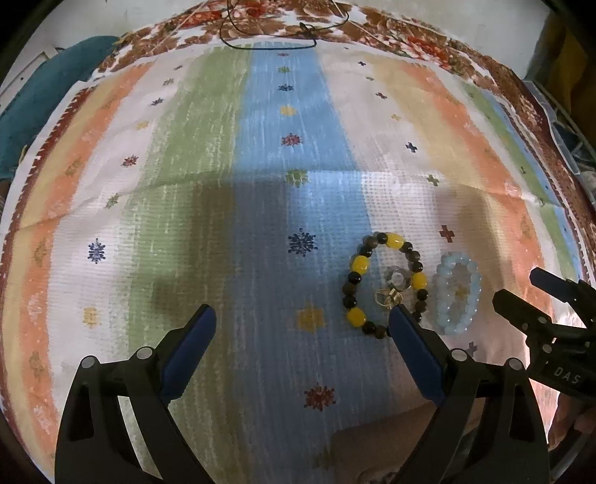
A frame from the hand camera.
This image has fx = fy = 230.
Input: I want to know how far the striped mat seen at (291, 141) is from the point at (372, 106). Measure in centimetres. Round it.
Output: around 14 centimetres
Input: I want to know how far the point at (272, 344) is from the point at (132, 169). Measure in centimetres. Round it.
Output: around 22 centimetres
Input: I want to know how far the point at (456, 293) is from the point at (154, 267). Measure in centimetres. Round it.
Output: around 26 centimetres
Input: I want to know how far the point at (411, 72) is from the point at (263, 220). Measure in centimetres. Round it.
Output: around 46 centimetres
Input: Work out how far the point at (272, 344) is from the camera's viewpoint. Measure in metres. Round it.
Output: around 0.14 metres
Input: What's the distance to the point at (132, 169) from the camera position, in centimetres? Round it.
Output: around 19 centimetres
